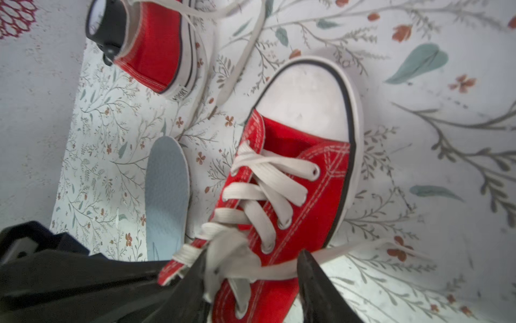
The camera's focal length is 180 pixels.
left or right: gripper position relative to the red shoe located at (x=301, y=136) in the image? left
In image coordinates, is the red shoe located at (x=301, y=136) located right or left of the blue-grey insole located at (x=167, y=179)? right
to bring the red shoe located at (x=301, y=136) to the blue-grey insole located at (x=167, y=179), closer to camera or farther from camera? farther
